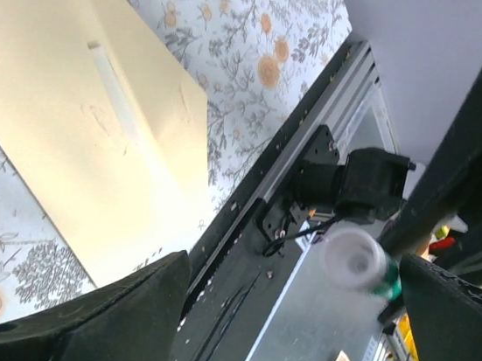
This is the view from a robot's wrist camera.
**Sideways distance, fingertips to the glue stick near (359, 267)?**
From here, 0.022 m to the right.

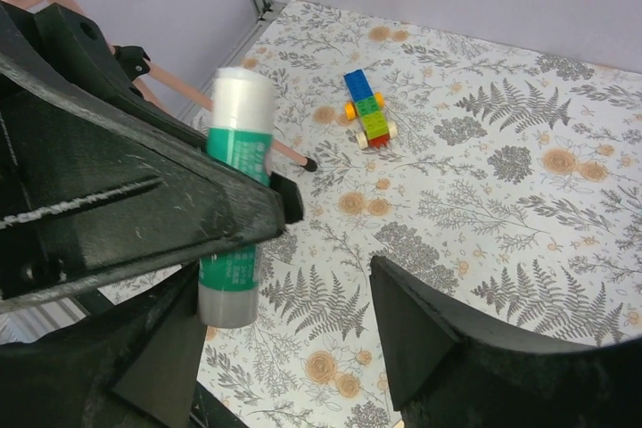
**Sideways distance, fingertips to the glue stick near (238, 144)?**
From here, 0.015 m to the left.

